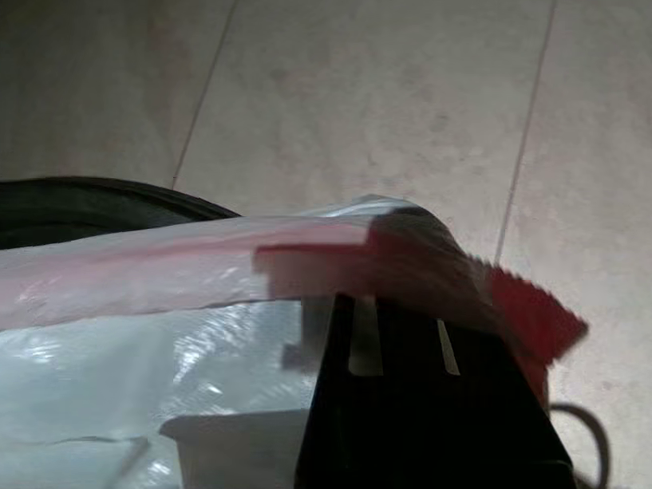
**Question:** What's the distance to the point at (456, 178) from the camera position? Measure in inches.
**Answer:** Approx. 16.8 inches.

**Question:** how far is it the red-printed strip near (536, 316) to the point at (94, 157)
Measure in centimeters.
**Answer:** Approx. 44.4 centimeters.

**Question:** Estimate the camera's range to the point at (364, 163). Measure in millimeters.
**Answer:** Approx. 451 millimeters.

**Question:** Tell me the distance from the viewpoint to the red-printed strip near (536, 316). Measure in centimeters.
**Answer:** Approx. 38.9 centimeters.

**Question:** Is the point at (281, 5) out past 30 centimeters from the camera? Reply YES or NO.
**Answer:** YES.

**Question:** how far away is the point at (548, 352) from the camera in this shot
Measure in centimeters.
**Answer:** Approx. 38.4 centimeters.

